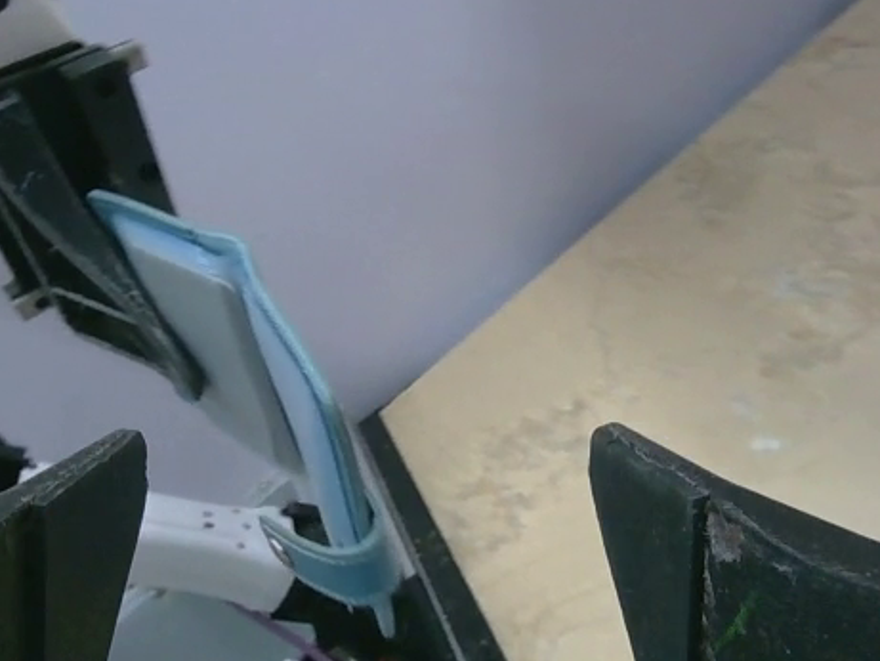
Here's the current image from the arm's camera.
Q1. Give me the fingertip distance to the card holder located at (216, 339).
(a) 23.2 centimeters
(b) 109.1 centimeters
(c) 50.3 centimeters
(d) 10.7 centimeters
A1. d

